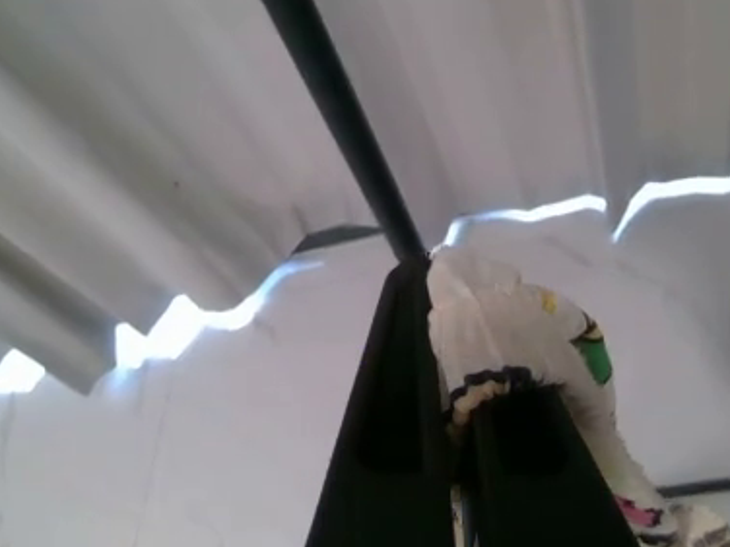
(1) Determine the additional camera distance of point <200, 286> over point <309, 470>. A rough figure will do. Say it as you would aloud.
Solution: One foot
(2) Determine the additional camera distance of point <96, 445> over point <692, 272>. A rough figure will do. Say it as you would aloud.
Solution: One foot
(3) When you look at this photo, can you tell me which of the two, point <608, 22> or point <204, 385>, is positioned farther away from the camera that took it?
Solution: Point <204, 385>
(4) the depth at point <109, 181>? A rough figure will do. Say it as you would aloud.
Solution: Four feet
(5) Estimate how far point <692, 272> lies from point <309, 470> in the physical scene. A rough figure will do. Say it as you would aloud.
Solution: Three feet
